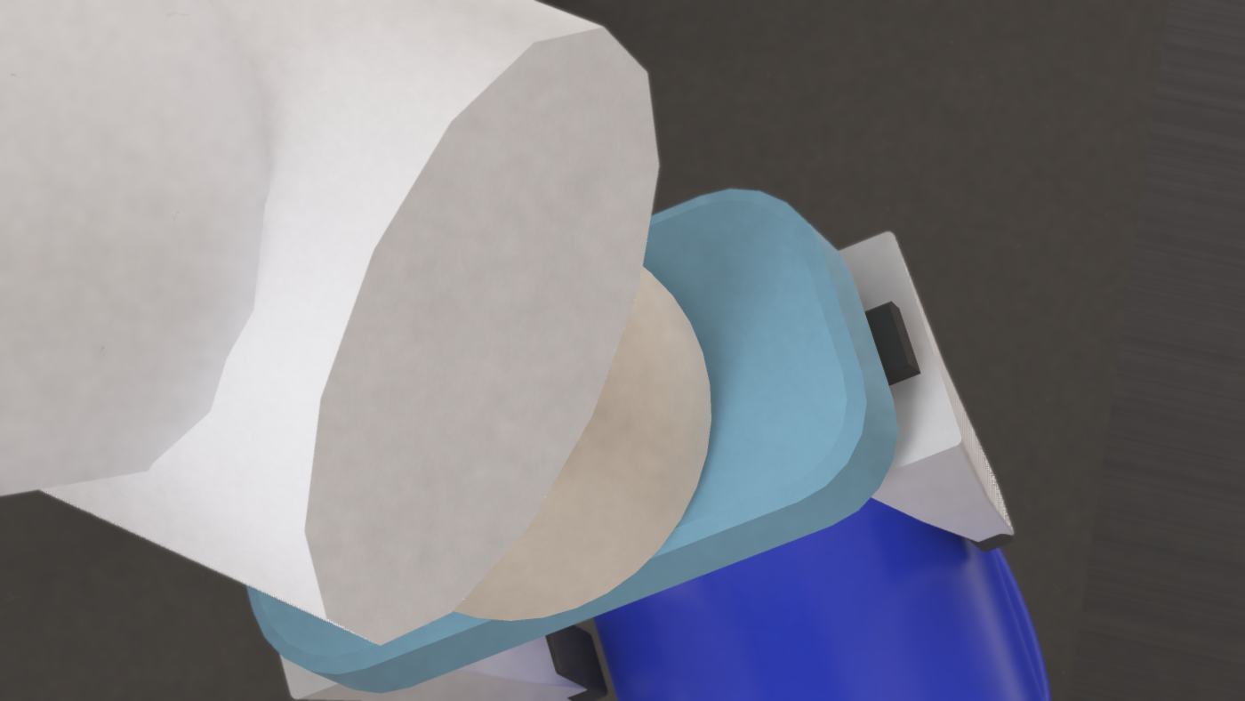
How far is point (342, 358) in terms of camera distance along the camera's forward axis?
503 mm

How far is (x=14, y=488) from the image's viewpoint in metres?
0.491

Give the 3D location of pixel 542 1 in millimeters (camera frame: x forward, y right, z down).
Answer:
(2745, -53, -232)

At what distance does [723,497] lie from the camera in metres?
0.661

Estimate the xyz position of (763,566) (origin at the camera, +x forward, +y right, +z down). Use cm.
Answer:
(78.0, 2.7, 4.1)

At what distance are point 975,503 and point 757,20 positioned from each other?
201.1 cm

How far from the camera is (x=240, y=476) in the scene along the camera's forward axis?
513mm

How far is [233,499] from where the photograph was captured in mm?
515

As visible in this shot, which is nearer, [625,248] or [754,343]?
[625,248]

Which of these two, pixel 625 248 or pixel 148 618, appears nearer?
pixel 625 248

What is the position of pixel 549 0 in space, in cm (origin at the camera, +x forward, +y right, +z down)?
(274.6, -4.9, -23.3)

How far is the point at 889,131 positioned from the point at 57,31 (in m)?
2.184

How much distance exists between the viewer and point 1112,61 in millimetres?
2714

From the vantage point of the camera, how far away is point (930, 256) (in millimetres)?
2553

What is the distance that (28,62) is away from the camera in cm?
46.8

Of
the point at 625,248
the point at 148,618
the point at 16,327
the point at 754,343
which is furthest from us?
the point at 148,618

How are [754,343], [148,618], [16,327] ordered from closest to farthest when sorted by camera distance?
[16,327], [754,343], [148,618]

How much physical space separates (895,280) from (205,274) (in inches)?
8.71

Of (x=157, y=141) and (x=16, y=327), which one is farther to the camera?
(x=157, y=141)

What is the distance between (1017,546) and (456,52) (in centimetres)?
186.2

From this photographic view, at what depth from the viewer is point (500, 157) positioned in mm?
521

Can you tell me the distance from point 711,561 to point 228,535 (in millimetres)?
167

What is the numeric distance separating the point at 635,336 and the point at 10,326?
0.615 feet
